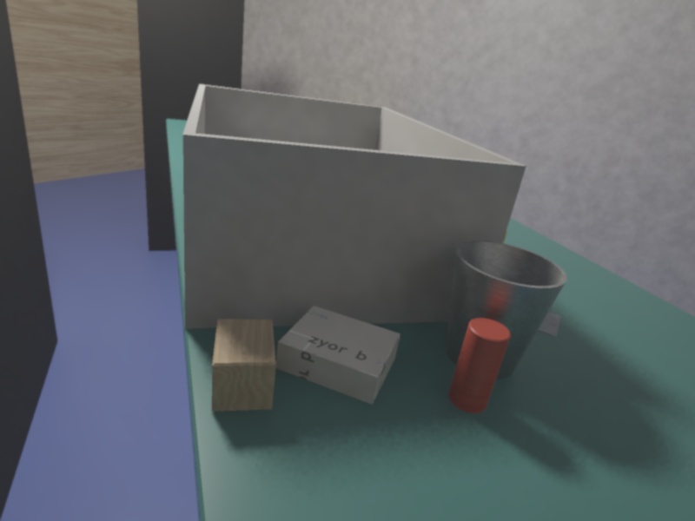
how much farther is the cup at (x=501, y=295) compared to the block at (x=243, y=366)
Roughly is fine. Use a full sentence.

The cup at (x=501, y=295) is more remote from the camera than the block at (x=243, y=366) by 0.05 meters.

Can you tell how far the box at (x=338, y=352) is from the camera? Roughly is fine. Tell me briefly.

The box at (x=338, y=352) is at a depth of 0.35 meters.

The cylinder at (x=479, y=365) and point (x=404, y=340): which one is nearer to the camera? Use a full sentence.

Of point (x=404, y=340) and the cylinder at (x=479, y=365), the one nearer the lens is the cylinder at (x=479, y=365).

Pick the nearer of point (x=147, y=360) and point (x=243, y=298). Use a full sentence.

Of the two, point (x=147, y=360) and point (x=243, y=298), the one nearest the camera is point (x=243, y=298).

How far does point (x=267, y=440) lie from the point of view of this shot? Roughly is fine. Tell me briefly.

In camera coordinates, point (x=267, y=440) has a depth of 0.30 meters.

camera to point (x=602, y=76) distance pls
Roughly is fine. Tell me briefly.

Point (x=602, y=76) is at a depth of 2.22 meters.

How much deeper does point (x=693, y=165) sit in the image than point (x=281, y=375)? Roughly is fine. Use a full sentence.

The offset in depth of point (x=693, y=165) relative to point (x=281, y=375) is 1.78 meters.

